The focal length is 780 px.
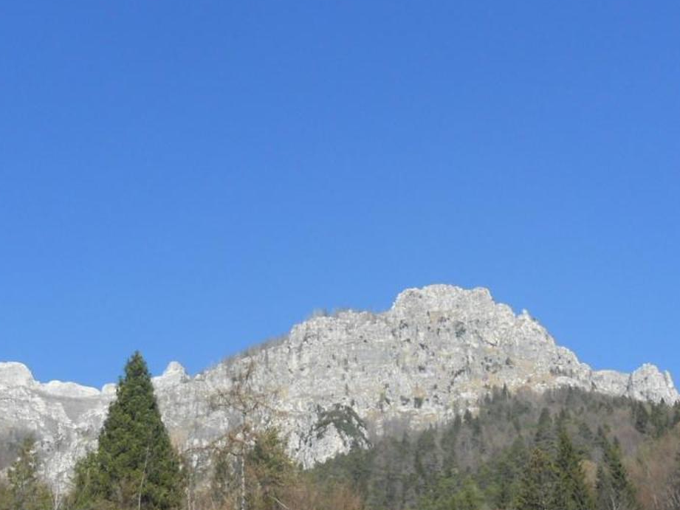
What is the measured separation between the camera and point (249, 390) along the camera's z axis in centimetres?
2569

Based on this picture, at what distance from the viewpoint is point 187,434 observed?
123 ft

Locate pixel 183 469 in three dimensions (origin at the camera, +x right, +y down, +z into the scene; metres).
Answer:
(-6.90, 9.45, 33.71)

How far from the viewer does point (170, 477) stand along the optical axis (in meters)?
32.8

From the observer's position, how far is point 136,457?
32516 millimetres

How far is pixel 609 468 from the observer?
212 ft

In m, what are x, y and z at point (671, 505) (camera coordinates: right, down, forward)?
(26.61, 20.32, 63.17)

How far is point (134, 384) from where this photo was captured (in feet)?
114

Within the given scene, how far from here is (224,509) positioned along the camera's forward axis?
1066 inches

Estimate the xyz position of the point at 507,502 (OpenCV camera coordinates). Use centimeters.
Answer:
(1518, 2273, 7106)

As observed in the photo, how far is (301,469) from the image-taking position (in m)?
35.7

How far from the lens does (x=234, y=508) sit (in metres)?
26.1
